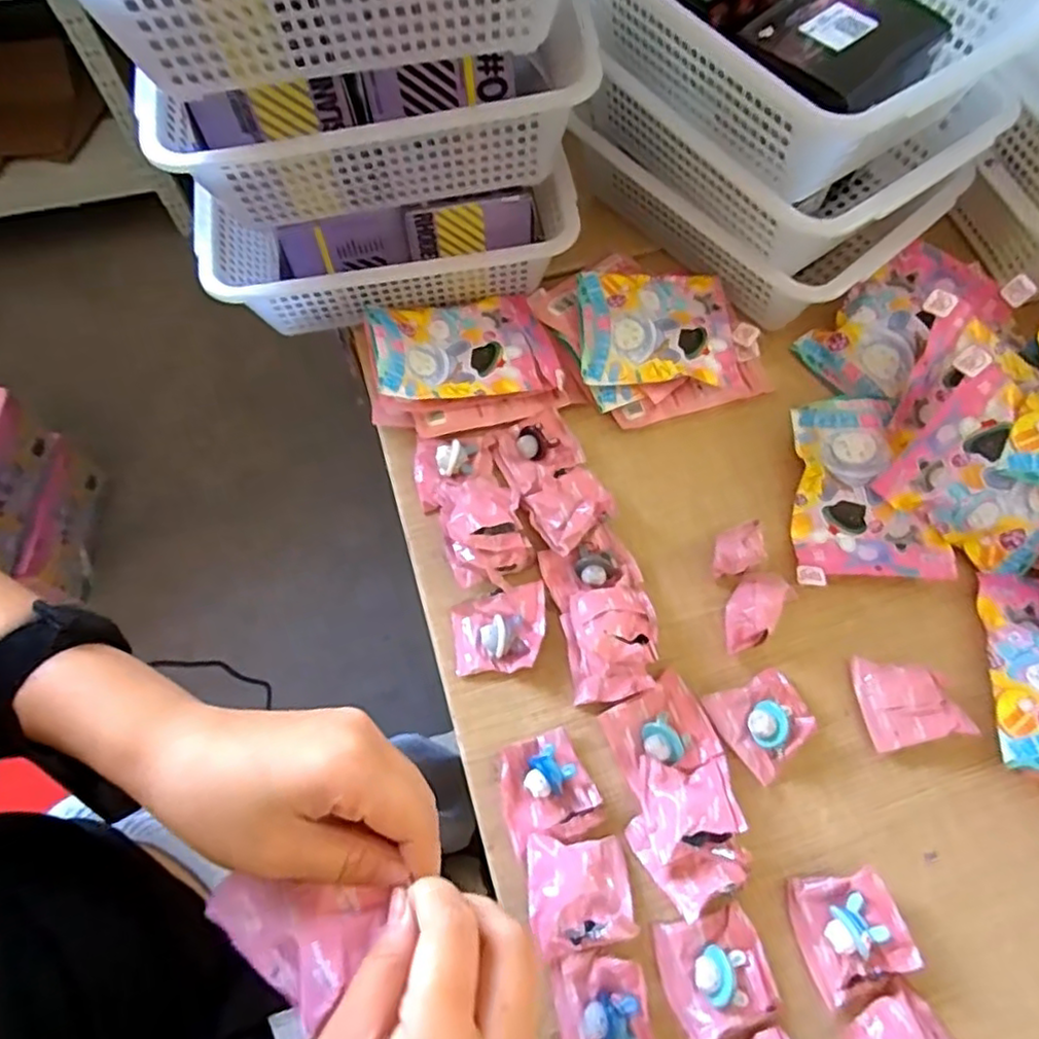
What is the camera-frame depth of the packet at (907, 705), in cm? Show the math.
Edges: (864, 725), (976, 725)
Physical size across the line of sight: about 8.9 cm
Apparent size = 976 - 864 = 112 px
Focal length: about 680 px
Depth = focal length * physical size / apparent size = 680 * 8.9 / 112 = 54.0 cm
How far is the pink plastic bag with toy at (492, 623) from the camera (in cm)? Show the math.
Edges: (510, 588), (510, 674)
Physical size across the line of sight: about 7.2 cm
Apparent size = 674 - 588 = 86 px
Depth = focal length * physical size / apparent size = 680 * 7.2 / 86 = 56.9 cm
